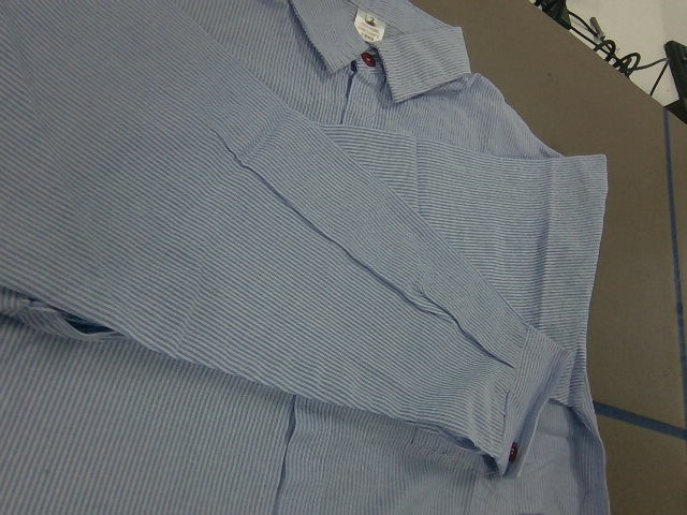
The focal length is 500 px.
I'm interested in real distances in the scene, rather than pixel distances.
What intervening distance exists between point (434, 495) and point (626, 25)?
900mm

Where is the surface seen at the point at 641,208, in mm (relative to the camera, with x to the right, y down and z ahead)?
(325, -57, 544)

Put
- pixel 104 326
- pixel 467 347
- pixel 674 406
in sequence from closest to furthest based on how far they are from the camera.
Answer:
pixel 104 326 → pixel 467 347 → pixel 674 406

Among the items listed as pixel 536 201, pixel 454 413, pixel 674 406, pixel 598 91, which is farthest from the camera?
pixel 598 91

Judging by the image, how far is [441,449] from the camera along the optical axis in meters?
0.331

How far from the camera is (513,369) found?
36.9cm

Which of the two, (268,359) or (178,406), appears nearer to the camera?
(178,406)

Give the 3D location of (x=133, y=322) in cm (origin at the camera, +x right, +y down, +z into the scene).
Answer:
(-10.3, 3.0, 24.4)

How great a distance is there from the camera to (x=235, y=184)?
0.990ft

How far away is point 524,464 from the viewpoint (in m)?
0.365

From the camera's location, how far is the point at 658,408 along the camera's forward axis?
0.472 metres

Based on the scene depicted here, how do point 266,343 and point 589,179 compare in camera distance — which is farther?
point 589,179

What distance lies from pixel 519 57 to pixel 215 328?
1.330ft

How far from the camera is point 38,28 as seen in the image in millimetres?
263

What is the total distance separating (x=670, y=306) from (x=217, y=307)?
486mm

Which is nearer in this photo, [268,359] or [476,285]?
[268,359]

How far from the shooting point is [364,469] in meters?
0.305

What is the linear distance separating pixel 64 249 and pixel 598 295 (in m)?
0.437

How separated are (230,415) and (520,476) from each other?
22.2 cm

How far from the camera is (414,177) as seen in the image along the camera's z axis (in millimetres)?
376

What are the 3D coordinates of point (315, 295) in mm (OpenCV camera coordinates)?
(-18, 22, 310)

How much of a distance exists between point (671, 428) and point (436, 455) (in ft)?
0.959

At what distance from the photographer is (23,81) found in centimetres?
25.2
